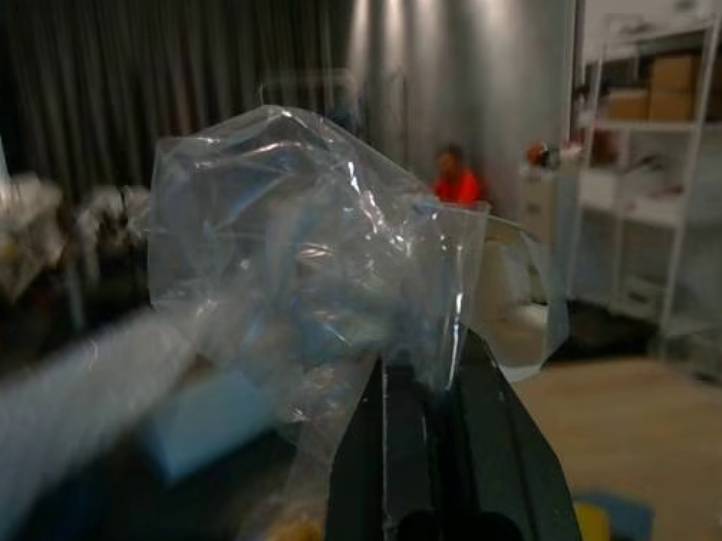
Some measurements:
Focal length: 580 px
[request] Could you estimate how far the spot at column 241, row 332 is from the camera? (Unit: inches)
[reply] approximately 4.8 inches
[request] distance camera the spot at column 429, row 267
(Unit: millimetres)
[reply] approximately 99 millimetres
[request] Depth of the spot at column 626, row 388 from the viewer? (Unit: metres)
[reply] approximately 0.758 metres
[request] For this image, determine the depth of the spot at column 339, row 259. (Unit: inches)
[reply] approximately 4.3 inches
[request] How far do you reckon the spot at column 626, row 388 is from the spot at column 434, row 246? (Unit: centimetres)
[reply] approximately 75.4 centimetres
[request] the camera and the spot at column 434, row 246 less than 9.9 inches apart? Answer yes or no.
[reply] yes
